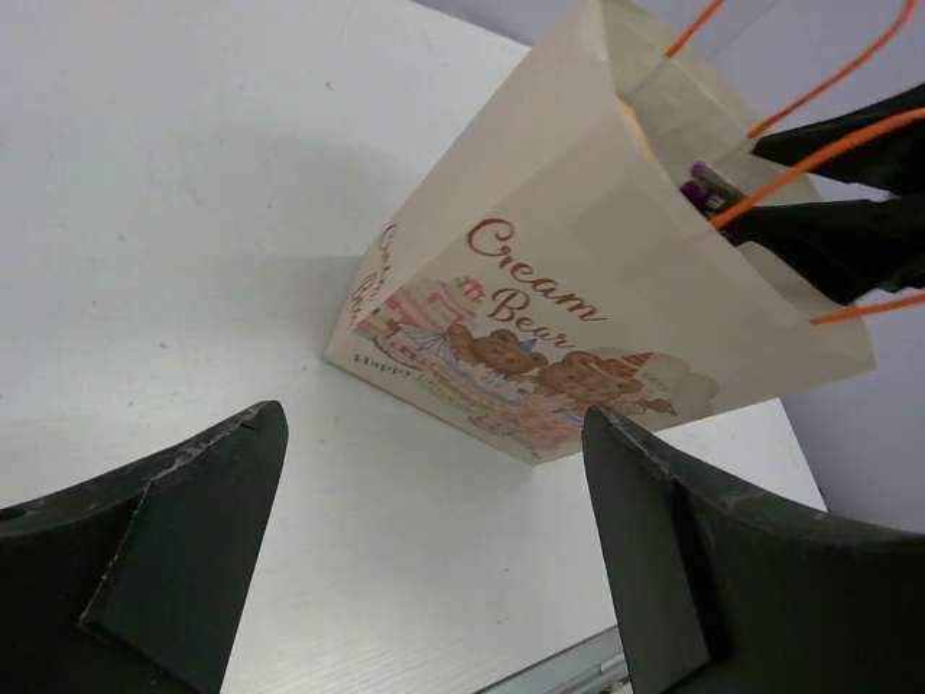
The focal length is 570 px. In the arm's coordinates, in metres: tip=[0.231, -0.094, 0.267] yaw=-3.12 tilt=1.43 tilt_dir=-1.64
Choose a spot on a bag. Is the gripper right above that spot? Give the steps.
Bag: pixel (547, 282)
Going straight down, the gripper lands at: (213, 557)
Offset right in the picture ≈ 0.101 m
Offset up in the picture ≈ 0.119 m
Picture right, in the arm's axes = (cos(yaw), sin(yaw)) = (cos(-3.12), sin(-3.12)) = (-1.000, -0.022)
Picture up, in the arm's axes = (-sin(yaw), cos(yaw)) = (0.022, -1.000)
Move = offset right · picture right + offset up · picture up = 0.101 · (-1.000, -0.022) + 0.119 · (0.022, -1.000) = (-0.098, -0.121) m
Goal = tip + move = (0.231, -0.094) + (-0.098, -0.121) = (0.133, -0.215) m
Distance to move = √((-0.098)² + (-0.121)²) = 0.156 m
Lined up (within 0.02 m)? 0.156 ≥ 0.02, so no
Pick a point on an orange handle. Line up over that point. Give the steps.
Orange handle: pixel (756, 195)
Going straight down, the gripper lands at: (213, 557)
Offset right in the picture ≈ 0.172 m
Offset up in the picture ≈ 0.151 m
Picture right, in the arm's axes = (cos(yaw), sin(yaw)) = (cos(-3.12), sin(-3.12)) = (-1.000, -0.022)
Picture up, in the arm's axes = (-sin(yaw), cos(yaw)) = (0.022, -1.000)
Move = offset right · picture right + offset up · picture up = 0.172 · (-1.000, -0.022) + 0.151 · (0.022, -1.000) = (-0.169, -0.155) m
Goal = tip + move = (0.231, -0.094) + (-0.169, -0.155) = (0.062, -0.249) m
Distance to move = √((-0.169)² + (-0.155)²) = 0.229 m
Lined up before the move (within 0.02 m)? 0.229 ≥ 0.02, so no
